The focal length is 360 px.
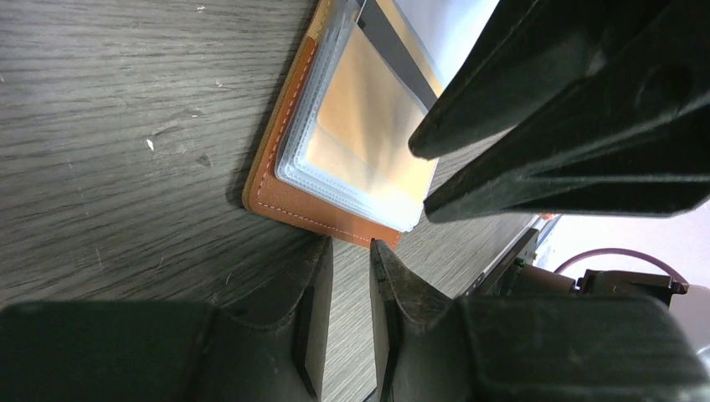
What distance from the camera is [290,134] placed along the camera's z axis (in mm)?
112

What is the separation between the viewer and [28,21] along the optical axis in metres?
0.068

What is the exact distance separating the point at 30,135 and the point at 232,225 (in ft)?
0.178

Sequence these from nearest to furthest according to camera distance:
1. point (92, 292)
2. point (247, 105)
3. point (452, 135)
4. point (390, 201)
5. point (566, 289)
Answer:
point (92, 292)
point (247, 105)
point (452, 135)
point (390, 201)
point (566, 289)

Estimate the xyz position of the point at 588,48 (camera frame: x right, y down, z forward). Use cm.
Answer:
(7.0, -4.7, 10.8)

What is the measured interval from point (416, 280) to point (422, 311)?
0.022 m

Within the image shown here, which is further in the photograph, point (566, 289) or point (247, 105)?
point (566, 289)

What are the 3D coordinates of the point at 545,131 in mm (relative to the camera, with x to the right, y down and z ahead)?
(48, -18, 91)

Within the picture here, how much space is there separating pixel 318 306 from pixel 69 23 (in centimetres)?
8.5

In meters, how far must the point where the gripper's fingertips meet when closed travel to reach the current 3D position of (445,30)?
0.103

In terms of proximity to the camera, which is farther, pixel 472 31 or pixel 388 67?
pixel 472 31

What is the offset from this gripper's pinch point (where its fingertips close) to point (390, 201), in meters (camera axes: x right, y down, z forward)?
(0.018, -0.019, 0.005)

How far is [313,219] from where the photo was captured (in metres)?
0.132

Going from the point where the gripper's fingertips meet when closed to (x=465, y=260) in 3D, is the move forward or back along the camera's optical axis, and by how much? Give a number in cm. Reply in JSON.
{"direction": "forward", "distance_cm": 14.5}

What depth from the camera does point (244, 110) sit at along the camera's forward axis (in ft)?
0.355

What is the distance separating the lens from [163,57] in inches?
3.44

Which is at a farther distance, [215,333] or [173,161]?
[173,161]

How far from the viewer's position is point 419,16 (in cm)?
14.4

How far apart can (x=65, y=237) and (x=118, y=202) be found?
0.042 feet

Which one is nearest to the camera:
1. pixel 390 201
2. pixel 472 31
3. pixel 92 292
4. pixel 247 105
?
pixel 92 292

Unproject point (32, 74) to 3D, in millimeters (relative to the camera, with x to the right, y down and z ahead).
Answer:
(-63, -25, 70)

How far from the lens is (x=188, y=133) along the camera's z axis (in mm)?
97

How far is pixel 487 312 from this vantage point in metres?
0.033

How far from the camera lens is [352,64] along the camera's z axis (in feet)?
0.395

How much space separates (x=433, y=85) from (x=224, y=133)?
0.098 m

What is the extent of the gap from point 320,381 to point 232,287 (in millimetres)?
42

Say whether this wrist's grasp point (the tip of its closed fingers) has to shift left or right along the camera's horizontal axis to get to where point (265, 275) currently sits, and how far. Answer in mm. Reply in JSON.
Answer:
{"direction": "left", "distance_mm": 30}
